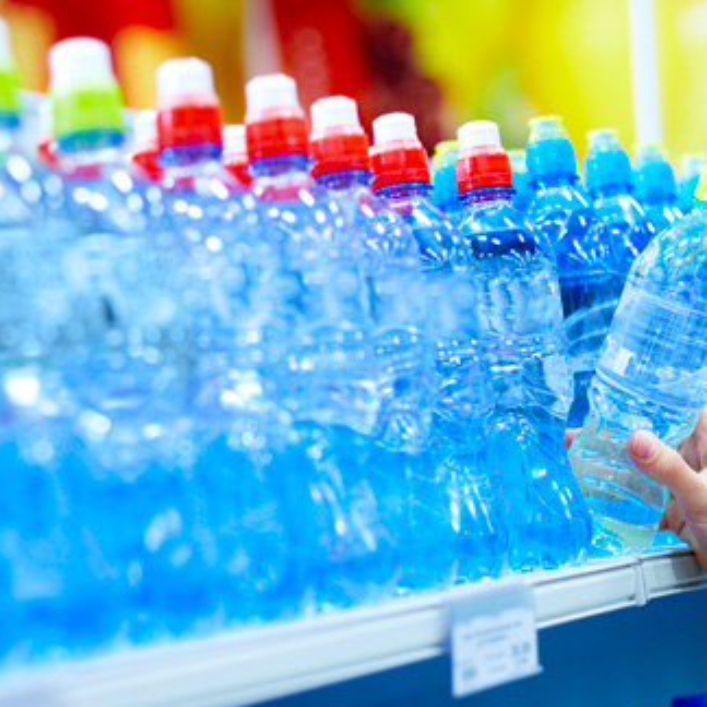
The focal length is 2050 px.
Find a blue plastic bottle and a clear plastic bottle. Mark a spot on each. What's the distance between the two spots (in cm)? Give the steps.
Blue plastic bottle: pixel (520, 358), depth ≈ 102.9 cm
Clear plastic bottle: pixel (450, 350), depth ≈ 98.3 cm
Gap across the image ≈ 3.7 cm
Depth gap = 102.9 - 98.3 = 4.6 cm
Straight-line distance = √(gap across the image² + depth gap²) = √(3.7² + 4.6²) = 5.9 cm
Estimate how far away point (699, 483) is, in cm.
100.2
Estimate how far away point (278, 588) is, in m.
0.871
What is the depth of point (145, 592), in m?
0.826
